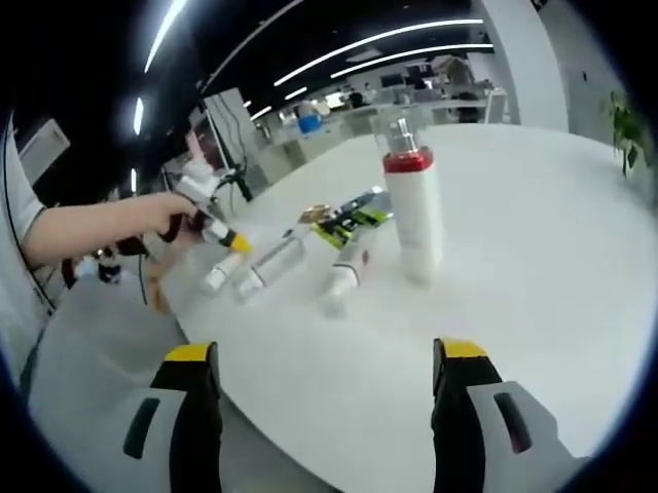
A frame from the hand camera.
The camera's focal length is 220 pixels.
Measured from the camera, the closer of the white pump bottle at (411, 204) and point (409, 402) is point (409, 402).
Measured from the camera, the closer of point (387, 86) and point (367, 378) is point (367, 378).
Measured from the camera, the closer of point (416, 78) and point (397, 173) is point (397, 173).
